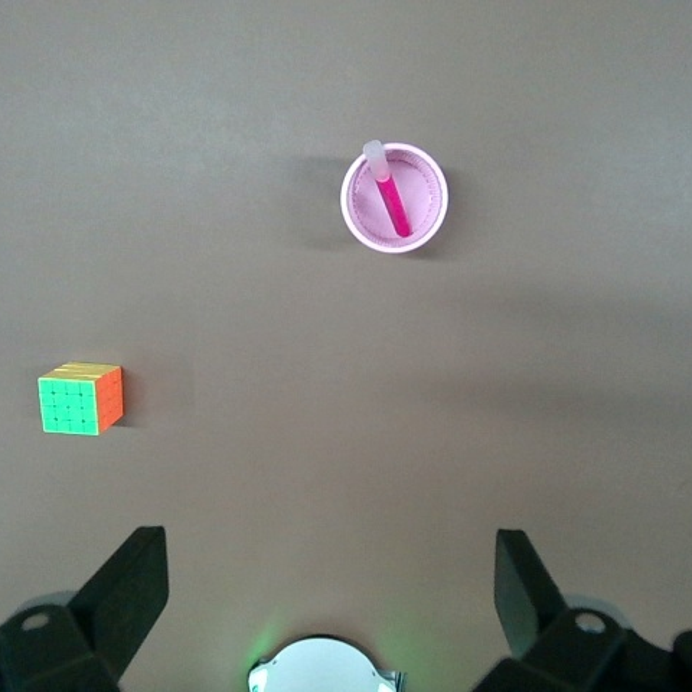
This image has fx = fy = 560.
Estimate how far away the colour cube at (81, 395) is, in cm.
60.8
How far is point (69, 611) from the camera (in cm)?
11.2
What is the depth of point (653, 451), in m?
0.61
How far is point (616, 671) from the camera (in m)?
0.10
